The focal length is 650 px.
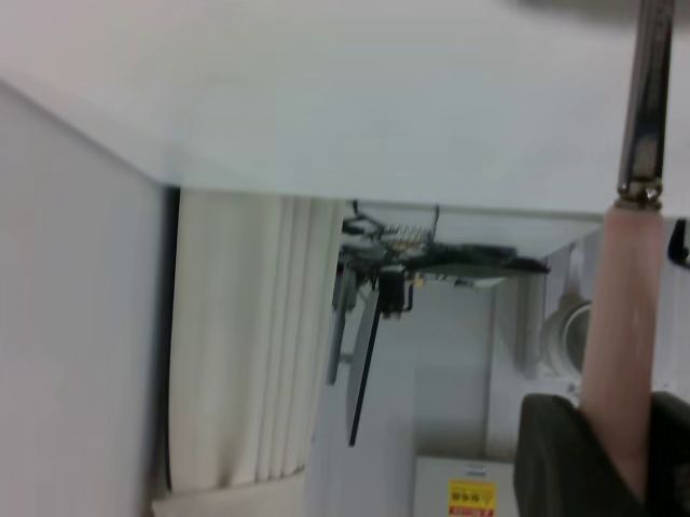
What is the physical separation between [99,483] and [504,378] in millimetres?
2448

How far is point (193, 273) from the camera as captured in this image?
0.754 meters

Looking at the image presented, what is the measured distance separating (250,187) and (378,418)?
7.982 feet

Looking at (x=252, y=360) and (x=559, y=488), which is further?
(x=252, y=360)

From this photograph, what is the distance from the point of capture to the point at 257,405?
766 mm

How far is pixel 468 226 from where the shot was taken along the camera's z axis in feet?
4.198

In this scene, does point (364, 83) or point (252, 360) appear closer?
point (364, 83)

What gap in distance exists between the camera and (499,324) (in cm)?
290.6

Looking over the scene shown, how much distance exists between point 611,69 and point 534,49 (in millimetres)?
44

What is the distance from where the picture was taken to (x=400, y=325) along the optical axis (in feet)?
9.807

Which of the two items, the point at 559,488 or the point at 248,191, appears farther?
the point at 248,191

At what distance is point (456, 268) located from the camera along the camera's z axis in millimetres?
1755

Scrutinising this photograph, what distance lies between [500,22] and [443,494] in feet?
9.534

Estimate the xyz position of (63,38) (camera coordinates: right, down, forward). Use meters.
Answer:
(-0.150, -0.123, 0.360)

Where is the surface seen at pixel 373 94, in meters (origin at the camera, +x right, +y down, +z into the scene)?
(0.020, -0.100, 0.388)

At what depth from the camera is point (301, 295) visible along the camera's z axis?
814 mm

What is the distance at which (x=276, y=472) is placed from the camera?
790 mm
